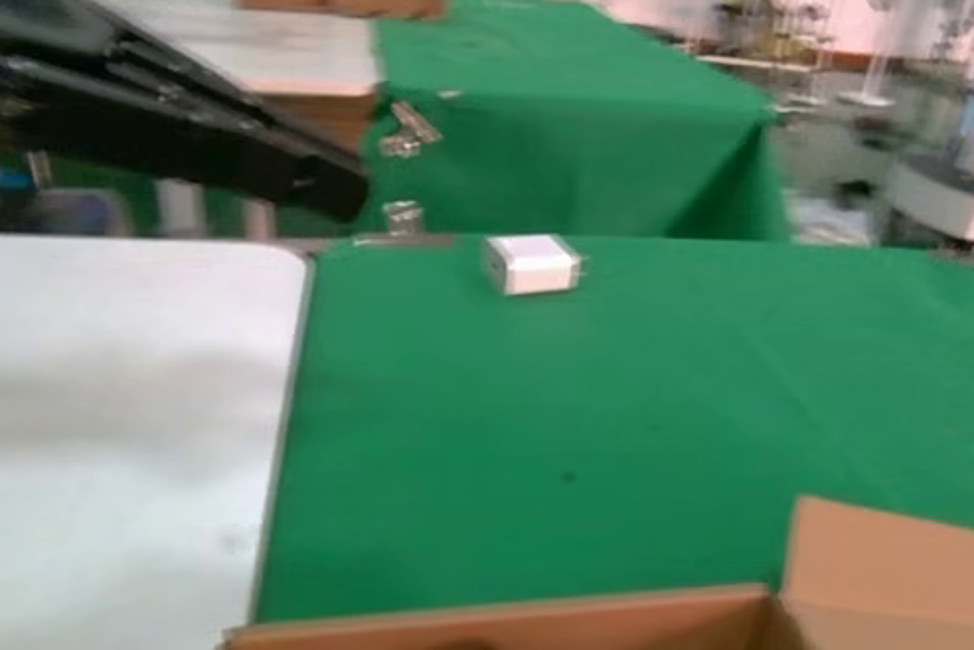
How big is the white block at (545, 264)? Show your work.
Physical span ~ 6.9 cm
Endpoints: (487, 264), (581, 264)
Span in pixels = 581 - 487 = 94 px
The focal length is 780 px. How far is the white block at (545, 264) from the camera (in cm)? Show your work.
Distance = focal length * physical span / span in pixels = 780 * 6.9 / 94 = 57.3 cm
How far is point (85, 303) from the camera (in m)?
0.49
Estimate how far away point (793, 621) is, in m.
0.25
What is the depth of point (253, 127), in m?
0.28
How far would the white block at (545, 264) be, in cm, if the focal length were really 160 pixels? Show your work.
Distance = focal length * physical span / span in pixels = 160 * 6.9 / 94 = 11.7 cm
